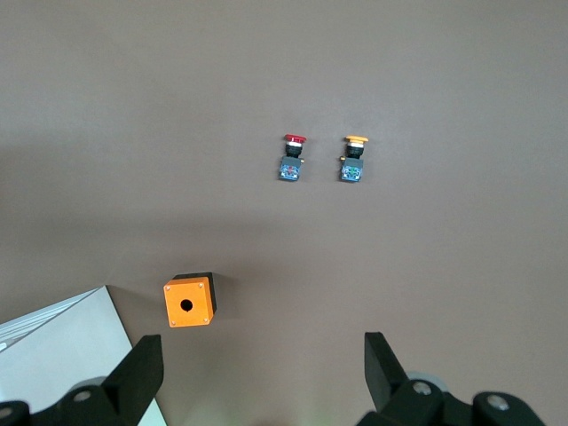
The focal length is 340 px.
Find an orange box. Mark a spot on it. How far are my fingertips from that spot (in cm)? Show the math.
Where the fingertips would meet: at (263, 339), depth ≈ 16.4 cm
Orange box: at (190, 292), depth ≈ 59.4 cm
Ahead = object depth - fingertip depth = 59.4 - 16.4 = 43.0 cm
Right of the fingertips ≈ -15.5 cm
Down from the fingertips ≈ 7.6 cm
Distance = sqrt(ahead^2 + right^2 + down^2) = sqrt(43.0^2 + (-15.5)^2 + 7.6^2) = 46.3 cm
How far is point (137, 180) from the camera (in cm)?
63.3
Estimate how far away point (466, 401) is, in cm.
68.3
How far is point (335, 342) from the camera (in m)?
0.671
